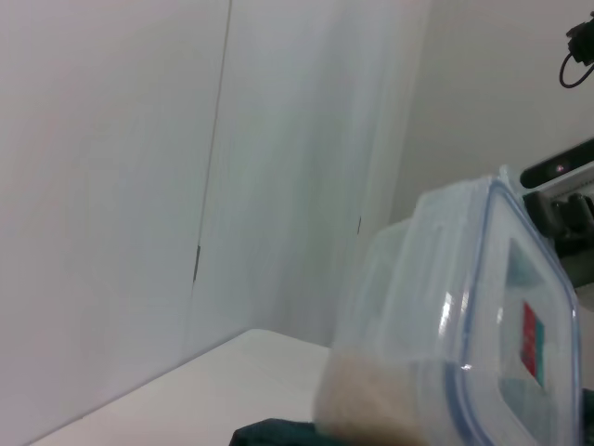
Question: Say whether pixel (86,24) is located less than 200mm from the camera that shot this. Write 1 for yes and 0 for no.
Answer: 0

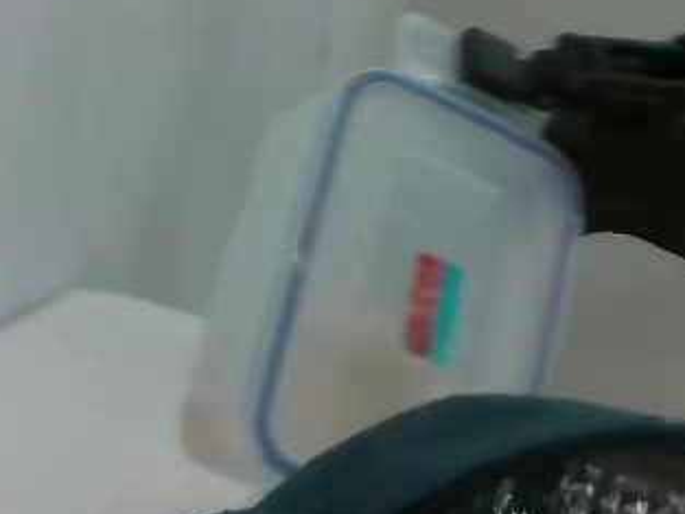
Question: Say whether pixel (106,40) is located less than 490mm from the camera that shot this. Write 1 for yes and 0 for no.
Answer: 0

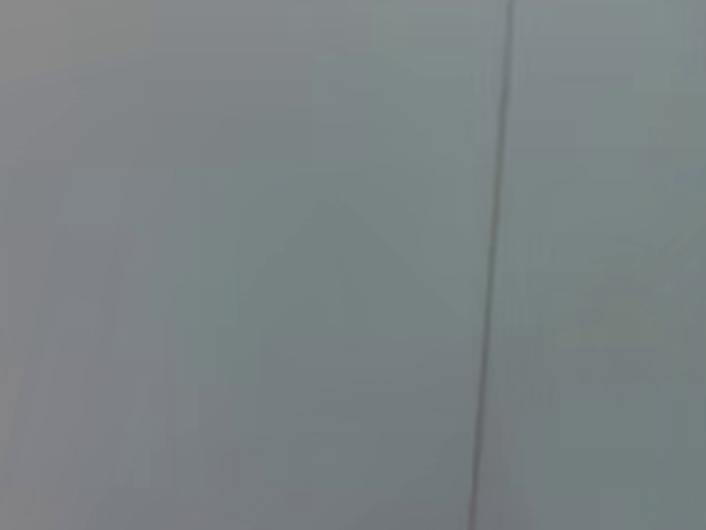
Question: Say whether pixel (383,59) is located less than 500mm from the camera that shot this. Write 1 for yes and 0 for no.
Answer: 0

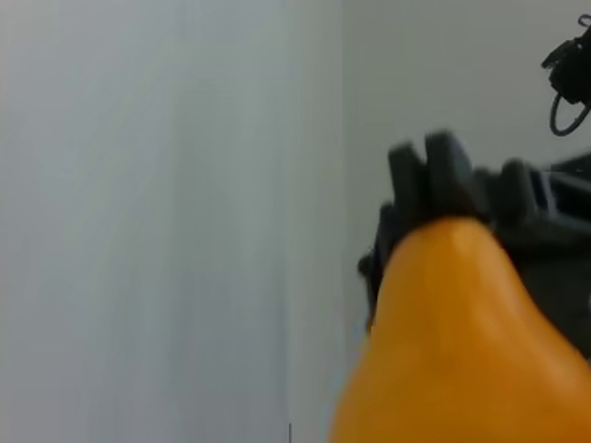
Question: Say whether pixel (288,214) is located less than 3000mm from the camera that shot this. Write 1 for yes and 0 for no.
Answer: 1

